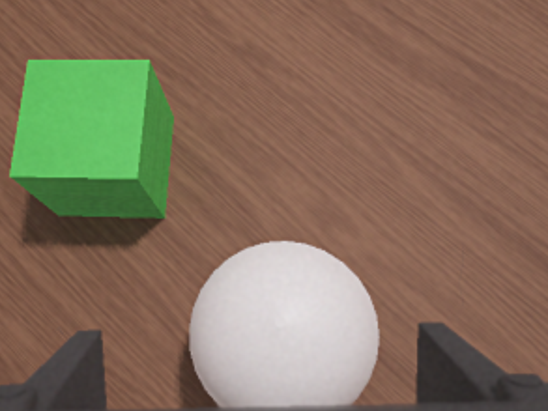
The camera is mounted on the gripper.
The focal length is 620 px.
Calculate the end-effector-frame translation, excluding approach, that aligns the gripper with the block.
5.9cm to the left, then 4.9cm up
How far the fingers are from the ball?
about 5.4cm
how far left or right do the fingers have to go to be in line with pixel (470, 277)
8.9cm to the right
how far do I still have to push forward to be even with the block
about 10.6cm
